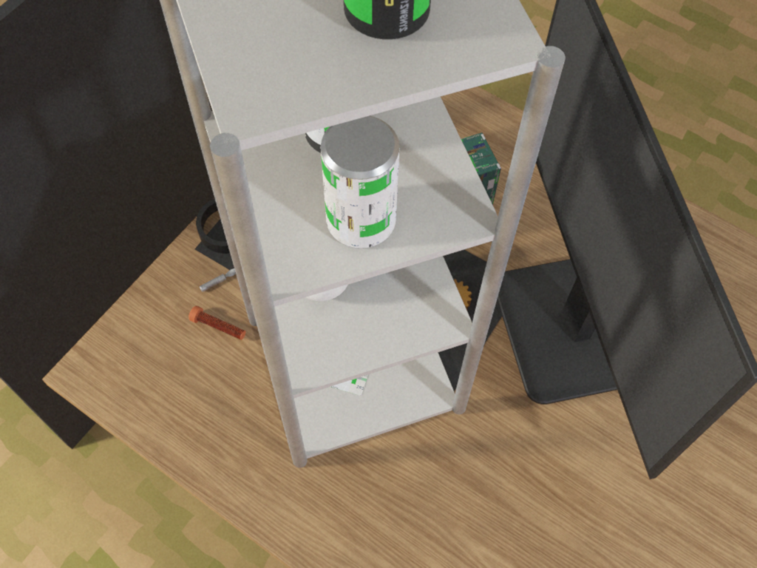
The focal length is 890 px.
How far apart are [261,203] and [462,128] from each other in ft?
2.392

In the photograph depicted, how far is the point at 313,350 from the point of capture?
41.17 inches

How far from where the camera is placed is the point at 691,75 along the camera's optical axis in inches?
101.94

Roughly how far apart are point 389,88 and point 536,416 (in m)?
0.766

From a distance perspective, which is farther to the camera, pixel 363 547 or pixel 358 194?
pixel 363 547

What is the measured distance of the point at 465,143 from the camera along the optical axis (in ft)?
4.153

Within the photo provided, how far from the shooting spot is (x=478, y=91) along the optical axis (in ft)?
5.085

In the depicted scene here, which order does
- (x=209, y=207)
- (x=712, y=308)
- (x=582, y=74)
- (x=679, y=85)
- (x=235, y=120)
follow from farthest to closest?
(x=679, y=85) > (x=209, y=207) > (x=582, y=74) > (x=712, y=308) > (x=235, y=120)

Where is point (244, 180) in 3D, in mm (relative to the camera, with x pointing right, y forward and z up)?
(-94, 622, 73)

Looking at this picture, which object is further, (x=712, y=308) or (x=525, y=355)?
(x=525, y=355)

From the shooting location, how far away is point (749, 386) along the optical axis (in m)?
0.814

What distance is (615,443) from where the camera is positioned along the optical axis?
4.126 feet

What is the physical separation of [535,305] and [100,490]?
1.174 meters

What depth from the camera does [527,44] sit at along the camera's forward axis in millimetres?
636

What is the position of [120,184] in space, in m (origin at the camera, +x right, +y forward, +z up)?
(-0.478, 1.651, 0.185)

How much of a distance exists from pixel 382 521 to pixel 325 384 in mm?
280

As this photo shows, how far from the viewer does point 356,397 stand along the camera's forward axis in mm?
1273
